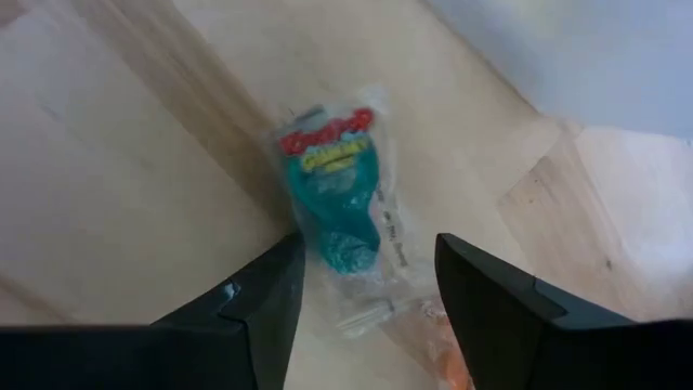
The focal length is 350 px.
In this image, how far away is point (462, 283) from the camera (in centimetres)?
9.2

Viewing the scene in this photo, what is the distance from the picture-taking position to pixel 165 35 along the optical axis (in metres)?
0.091

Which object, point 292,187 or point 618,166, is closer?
point 292,187

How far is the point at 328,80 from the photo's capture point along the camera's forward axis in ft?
0.349

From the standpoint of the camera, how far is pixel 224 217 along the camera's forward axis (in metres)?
0.103

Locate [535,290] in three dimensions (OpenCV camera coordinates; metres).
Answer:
(0.039, 0.020, 0.072)

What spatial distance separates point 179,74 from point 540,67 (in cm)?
10.6

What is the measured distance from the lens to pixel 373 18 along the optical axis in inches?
4.24

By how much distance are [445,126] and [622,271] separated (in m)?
0.120

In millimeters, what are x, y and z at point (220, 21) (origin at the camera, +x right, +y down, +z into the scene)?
(-34, -46, 95)

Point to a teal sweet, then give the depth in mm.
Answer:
[337,206], 100 mm

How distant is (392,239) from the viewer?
0.122 meters

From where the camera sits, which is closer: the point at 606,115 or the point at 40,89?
the point at 40,89

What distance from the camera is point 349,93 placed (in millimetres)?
109

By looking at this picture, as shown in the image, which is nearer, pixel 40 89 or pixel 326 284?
pixel 40 89

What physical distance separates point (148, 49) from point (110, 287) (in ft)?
0.212

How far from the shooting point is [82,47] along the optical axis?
86mm

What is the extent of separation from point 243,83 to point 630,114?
0.114m
